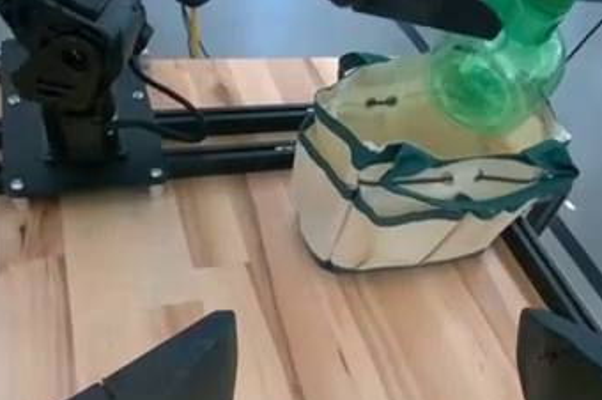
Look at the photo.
Query: Would the centre of the photo get closer to the green spray bottle located at <494, 78> if the green spray bottle located at <494, 78> were nudged slightly rightward?
Options: no | yes
Result: no
Query: Which way, right or left, is the wrong direction to pan the camera to centre the green spray bottle located at <494, 78>?
Options: right | left
Result: left
